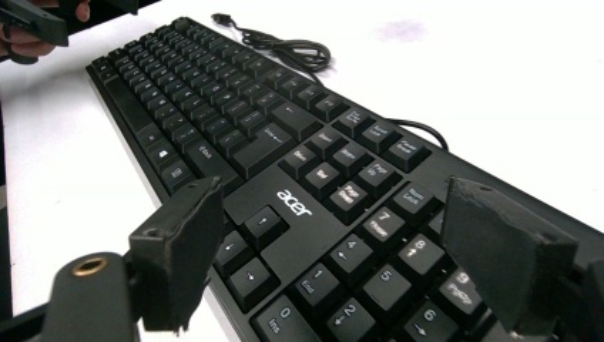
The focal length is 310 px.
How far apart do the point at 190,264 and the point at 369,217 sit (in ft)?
0.293

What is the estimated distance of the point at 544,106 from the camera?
183mm

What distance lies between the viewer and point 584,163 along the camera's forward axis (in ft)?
0.490

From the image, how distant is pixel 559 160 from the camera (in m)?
0.153

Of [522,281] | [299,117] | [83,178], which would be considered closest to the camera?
[522,281]

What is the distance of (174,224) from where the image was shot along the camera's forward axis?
0.063m

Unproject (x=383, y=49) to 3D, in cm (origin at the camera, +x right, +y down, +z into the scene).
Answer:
(7.1, -10.6, 26.8)

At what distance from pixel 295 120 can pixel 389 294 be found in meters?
0.114

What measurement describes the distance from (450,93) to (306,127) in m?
0.103

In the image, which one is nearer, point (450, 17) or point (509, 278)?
point (509, 278)

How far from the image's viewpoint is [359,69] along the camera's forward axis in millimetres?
253

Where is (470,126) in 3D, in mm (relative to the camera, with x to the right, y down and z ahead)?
(100, -27, 182)

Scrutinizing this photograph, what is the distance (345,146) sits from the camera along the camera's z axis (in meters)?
0.167

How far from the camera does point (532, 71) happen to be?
209 millimetres

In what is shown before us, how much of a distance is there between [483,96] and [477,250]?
15.8 centimetres

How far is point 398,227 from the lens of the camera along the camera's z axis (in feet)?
0.430

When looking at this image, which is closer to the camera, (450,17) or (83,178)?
(83,178)

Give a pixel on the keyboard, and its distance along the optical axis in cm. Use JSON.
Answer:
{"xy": [285, 143], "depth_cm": 18.0}
